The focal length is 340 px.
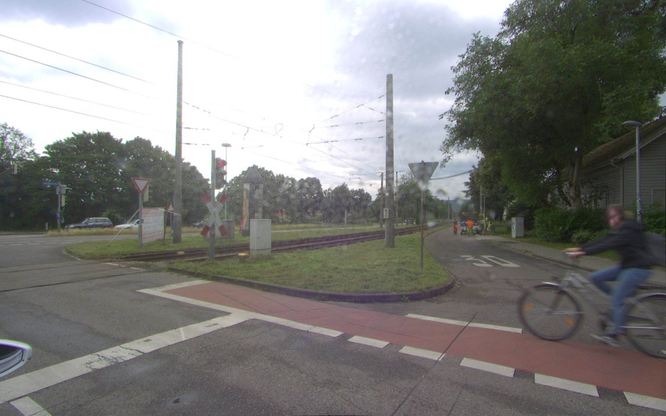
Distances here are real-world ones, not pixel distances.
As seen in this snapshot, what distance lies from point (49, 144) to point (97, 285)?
5501cm

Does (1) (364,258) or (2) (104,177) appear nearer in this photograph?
(1) (364,258)

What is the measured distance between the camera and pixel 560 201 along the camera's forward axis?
20680mm

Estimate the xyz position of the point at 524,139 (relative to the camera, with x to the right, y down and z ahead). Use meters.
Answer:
(10.73, -4.07, 19.15)

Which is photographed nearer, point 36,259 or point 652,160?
point 36,259

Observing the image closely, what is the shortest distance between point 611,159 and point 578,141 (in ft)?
6.82

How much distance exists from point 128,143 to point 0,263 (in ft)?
159

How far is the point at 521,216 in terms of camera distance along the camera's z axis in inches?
1191

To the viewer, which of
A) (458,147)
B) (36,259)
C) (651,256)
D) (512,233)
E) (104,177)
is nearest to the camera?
(651,256)

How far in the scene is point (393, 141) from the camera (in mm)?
18010

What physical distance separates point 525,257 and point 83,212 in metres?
57.7

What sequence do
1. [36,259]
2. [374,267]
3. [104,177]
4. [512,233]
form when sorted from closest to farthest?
[374,267] < [36,259] < [512,233] < [104,177]

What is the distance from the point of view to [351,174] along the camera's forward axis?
32.7 m

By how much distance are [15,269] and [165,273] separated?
16.0 feet

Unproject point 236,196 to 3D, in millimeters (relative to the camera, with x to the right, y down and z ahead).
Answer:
(-20151, -3597, 70838)

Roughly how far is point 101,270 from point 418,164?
9678mm

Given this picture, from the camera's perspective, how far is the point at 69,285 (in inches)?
301

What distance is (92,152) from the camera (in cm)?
4937

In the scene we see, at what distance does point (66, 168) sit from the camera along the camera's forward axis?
45077 mm

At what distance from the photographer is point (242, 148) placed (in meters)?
18.7

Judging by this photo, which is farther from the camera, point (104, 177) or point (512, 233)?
point (104, 177)

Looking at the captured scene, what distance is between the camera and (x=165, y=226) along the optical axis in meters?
20.4

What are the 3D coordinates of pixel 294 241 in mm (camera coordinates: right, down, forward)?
(-2886, 1926, 25119)
